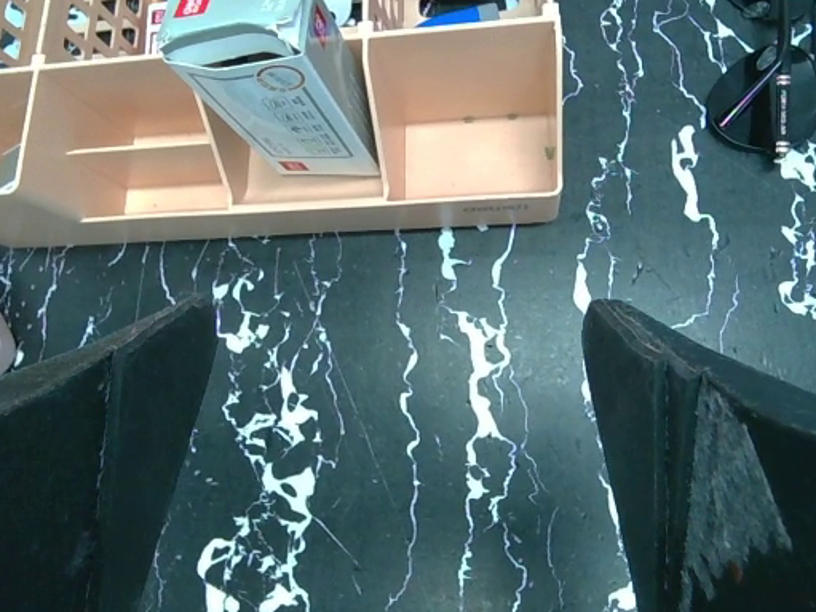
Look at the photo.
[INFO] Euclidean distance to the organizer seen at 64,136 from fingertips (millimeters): 243
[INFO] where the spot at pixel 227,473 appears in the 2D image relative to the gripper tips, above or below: below
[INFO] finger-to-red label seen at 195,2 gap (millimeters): 144
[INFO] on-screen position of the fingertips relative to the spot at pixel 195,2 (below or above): below
